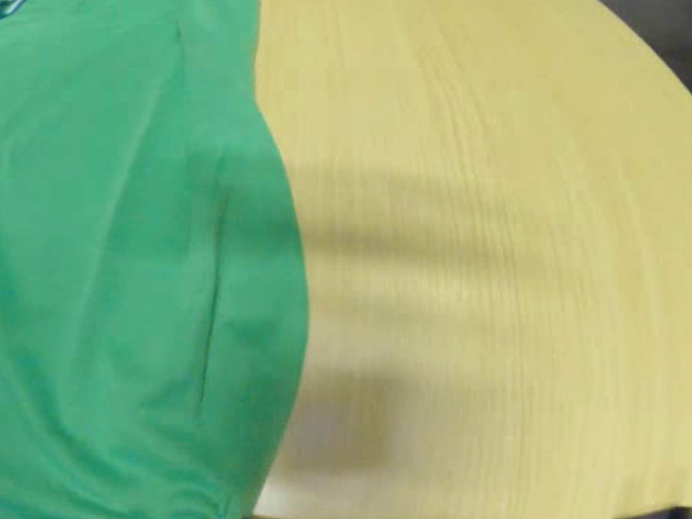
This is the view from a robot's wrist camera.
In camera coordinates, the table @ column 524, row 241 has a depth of 187 millimetres.
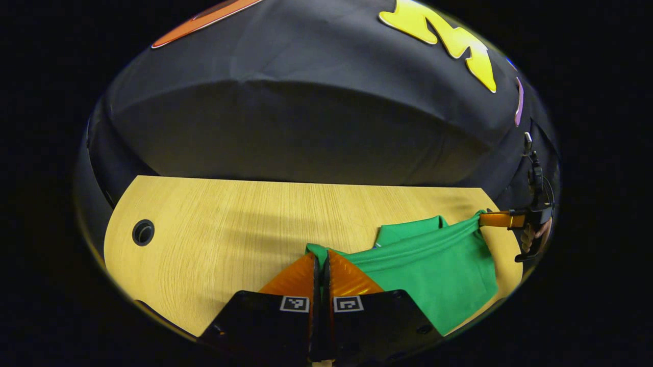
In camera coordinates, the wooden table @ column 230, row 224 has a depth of 172 millimetres.
